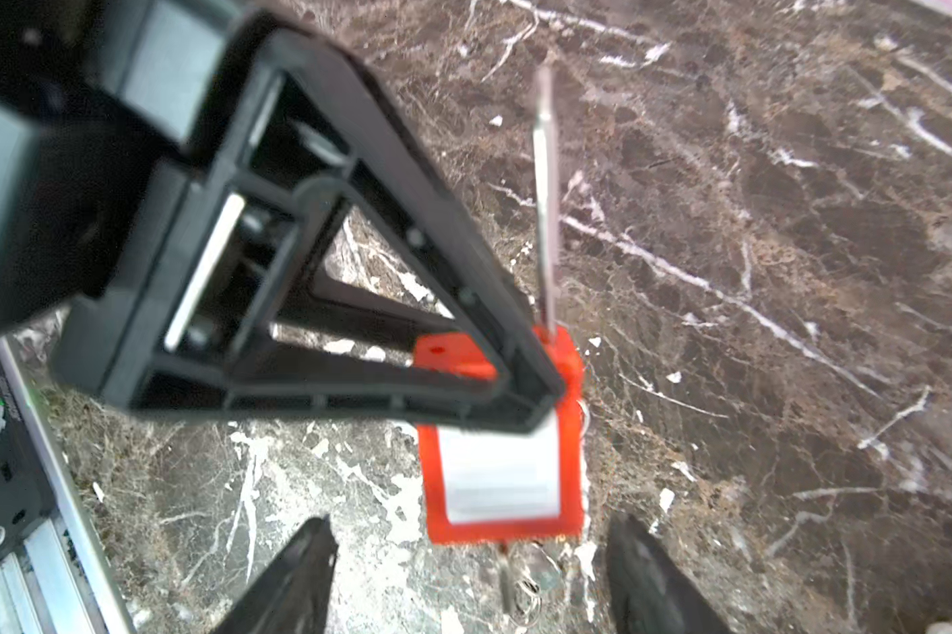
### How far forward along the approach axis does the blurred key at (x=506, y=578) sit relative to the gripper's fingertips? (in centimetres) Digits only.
10.3

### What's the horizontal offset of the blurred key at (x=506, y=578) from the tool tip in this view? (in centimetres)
2.5 right

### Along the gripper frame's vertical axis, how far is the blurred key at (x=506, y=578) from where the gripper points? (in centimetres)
17.7 down

